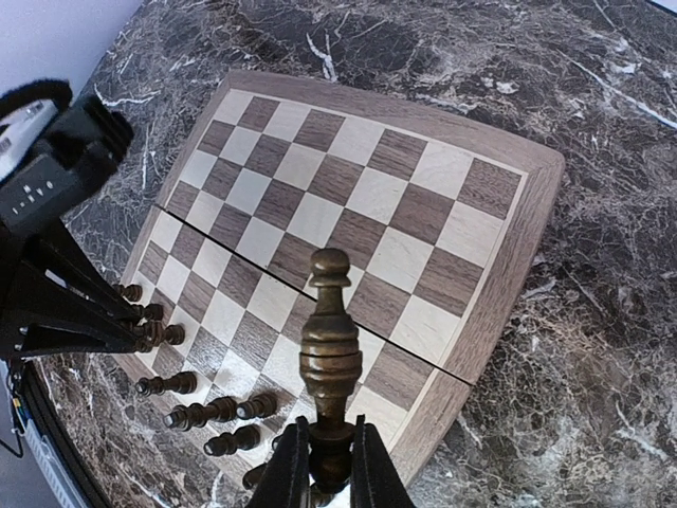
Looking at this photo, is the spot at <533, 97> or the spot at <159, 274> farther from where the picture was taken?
the spot at <159, 274>
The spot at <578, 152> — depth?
19.5 centimetres
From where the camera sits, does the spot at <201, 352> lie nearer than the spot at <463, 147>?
no
